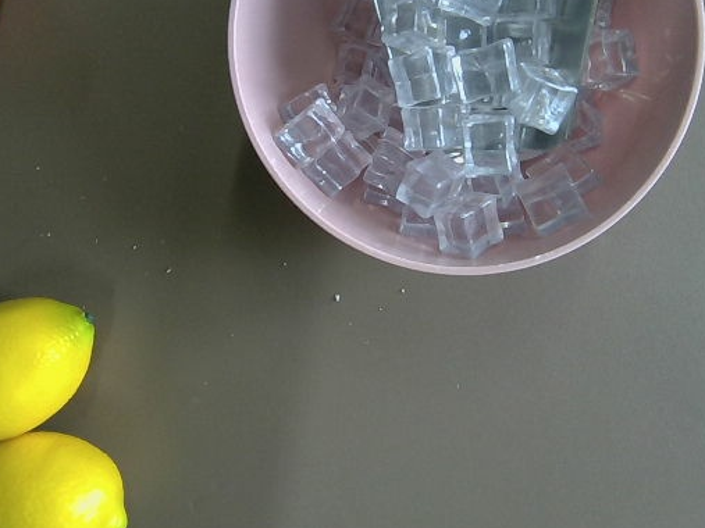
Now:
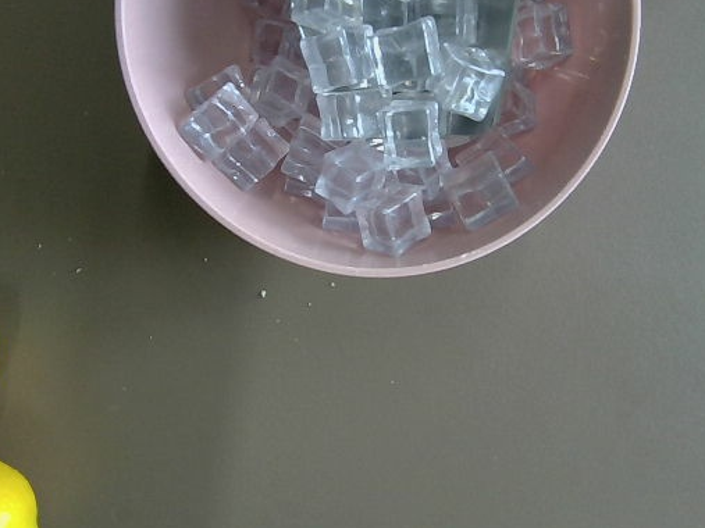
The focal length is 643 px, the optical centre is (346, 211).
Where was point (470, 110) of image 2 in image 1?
[544, 124]
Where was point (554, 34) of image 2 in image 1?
[620, 57]
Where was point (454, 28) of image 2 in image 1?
[530, 49]
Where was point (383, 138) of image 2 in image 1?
[461, 149]
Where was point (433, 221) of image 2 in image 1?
[505, 229]
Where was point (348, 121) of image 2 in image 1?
[430, 132]
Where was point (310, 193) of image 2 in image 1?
[388, 202]
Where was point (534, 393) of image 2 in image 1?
[596, 403]
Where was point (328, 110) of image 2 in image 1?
[412, 123]
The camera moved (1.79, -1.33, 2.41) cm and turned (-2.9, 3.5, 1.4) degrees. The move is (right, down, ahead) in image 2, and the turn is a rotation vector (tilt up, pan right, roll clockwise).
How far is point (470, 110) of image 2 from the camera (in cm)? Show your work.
In image 1: (544, 124)
Lens distortion: small
Corrected for the turn = (544, 124) rotated by (2.9, -3.5, -1.4) degrees = (501, 88)
Parallax in x = 501 - 470 = 31 px
Pixels from centre = 501 - 346 = 155 px
Depth = (focal length · move right - pixels from centre · move ahead) / parallax = (643 · 1.79 - 155 · 2.41) / 31 = (1150.97 - 373.55) / 31 = 777.42 / 31 = 25.1 cm
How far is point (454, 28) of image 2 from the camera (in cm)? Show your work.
In image 1: (530, 49)
Lens distortion: small
Corrected for the turn = (530, 49) rotated by (2.9, -3.5, -1.4) degrees = (486, 13)
Parallax in x = 486 - 454 = 32 px
Pixels from centre = 486 - 346 = 140 px
Depth = (focal length · move right - pixels from centre · move ahead) / parallax = (643 · 1.79 - 140 · 2.41) / 32 = (1150.97 - 337.4) / 32 = 813.57 / 32 = 25.4 cm
